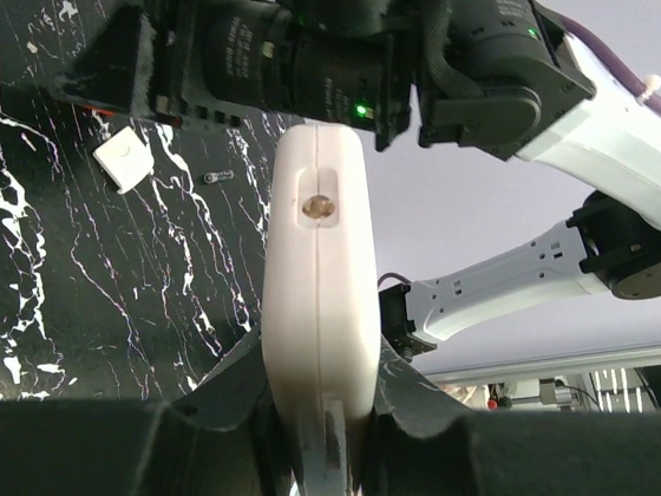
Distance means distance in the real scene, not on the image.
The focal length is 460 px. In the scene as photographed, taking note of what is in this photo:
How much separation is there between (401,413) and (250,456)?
2.5cm

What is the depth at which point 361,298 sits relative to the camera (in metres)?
0.065

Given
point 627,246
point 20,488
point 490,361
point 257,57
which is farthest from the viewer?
point 490,361

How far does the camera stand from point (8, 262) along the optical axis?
9.48 inches

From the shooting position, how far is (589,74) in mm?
243

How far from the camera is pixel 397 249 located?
86.2 centimetres

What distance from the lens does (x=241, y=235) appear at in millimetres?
483

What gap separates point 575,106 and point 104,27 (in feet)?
0.857

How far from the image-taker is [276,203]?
0.256 ft

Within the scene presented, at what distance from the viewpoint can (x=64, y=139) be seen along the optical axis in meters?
0.293

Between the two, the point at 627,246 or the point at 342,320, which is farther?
the point at 627,246

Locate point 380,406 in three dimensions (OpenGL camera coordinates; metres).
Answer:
(0.008, -0.027, -0.076)

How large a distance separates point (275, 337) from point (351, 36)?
0.189m

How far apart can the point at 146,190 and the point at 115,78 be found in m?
0.106

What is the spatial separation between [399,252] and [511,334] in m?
0.260

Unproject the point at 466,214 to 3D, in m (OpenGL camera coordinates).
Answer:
(0.239, 0.059, -0.810)

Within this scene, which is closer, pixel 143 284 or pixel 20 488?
pixel 20 488

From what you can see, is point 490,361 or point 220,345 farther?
point 490,361

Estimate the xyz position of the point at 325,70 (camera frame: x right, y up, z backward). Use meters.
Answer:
(-0.003, 0.091, -0.239)

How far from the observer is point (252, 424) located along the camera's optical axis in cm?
6.4

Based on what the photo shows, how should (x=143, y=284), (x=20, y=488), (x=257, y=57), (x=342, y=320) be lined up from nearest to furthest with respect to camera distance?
1. (x=20, y=488)
2. (x=342, y=320)
3. (x=257, y=57)
4. (x=143, y=284)

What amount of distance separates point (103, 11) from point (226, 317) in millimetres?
266

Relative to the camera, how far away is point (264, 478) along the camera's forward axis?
72mm
